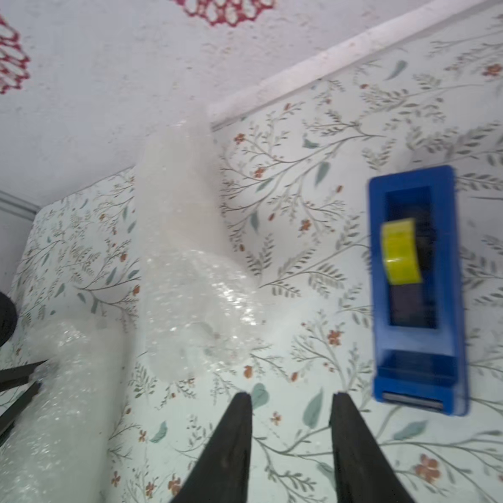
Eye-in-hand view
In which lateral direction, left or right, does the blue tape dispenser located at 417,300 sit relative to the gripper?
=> Right
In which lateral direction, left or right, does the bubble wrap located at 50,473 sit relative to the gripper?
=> Left
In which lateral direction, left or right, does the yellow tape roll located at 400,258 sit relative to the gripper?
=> Right
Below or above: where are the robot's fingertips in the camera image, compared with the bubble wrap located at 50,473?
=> Above
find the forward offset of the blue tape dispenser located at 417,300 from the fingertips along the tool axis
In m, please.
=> About 0.091 meters
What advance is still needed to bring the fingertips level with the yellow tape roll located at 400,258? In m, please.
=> About 0.093 meters
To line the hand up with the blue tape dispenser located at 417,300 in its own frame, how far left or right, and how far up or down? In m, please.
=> Right: 0.081 meters, then down: 0.024 meters
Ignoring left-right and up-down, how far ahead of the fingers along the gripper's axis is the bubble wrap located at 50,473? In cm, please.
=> About 9.2 centimeters
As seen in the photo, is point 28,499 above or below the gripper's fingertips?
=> Below
